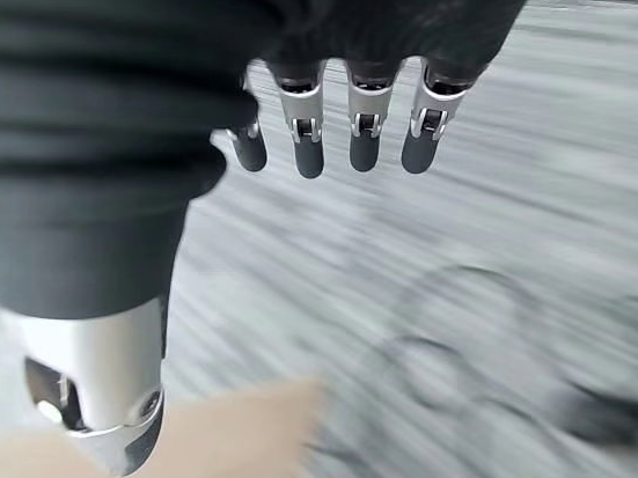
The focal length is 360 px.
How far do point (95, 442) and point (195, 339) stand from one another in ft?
3.15

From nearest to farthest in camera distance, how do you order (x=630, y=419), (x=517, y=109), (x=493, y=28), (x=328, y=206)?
(x=493, y=28)
(x=630, y=419)
(x=517, y=109)
(x=328, y=206)

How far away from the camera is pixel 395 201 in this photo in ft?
2.35

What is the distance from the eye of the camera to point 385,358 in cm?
67.6

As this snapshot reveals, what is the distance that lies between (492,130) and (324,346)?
1.642 feet

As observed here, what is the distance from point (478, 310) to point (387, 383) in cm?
20.6

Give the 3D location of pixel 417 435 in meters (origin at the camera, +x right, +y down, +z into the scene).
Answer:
(0.166, 0.335, 0.625)

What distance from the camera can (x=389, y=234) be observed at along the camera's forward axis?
713 millimetres

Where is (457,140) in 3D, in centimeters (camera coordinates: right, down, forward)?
(24.3, -17.3, 67.5)

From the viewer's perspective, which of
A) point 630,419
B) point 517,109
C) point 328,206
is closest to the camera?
point 630,419

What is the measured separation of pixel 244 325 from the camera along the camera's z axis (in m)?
0.86

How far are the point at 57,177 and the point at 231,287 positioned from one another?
900mm

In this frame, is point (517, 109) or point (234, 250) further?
point (234, 250)

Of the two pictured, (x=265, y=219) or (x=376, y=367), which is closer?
(x=376, y=367)

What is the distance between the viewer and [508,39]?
0.66m

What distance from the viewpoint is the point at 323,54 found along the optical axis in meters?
0.08

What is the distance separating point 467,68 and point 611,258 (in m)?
0.58

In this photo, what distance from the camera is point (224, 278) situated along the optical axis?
0.93 m

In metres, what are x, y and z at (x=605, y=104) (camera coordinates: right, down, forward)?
(0.419, -0.197, 0.575)

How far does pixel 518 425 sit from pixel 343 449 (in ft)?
1.01

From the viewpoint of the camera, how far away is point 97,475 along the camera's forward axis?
1.143 ft

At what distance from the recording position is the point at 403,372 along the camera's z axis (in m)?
0.66

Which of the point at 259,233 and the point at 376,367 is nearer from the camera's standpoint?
the point at 376,367
